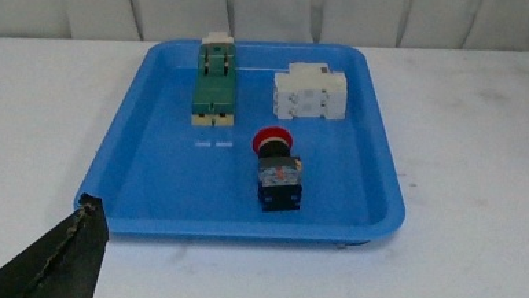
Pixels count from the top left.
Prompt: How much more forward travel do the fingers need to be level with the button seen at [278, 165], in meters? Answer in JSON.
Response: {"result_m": 0.302}

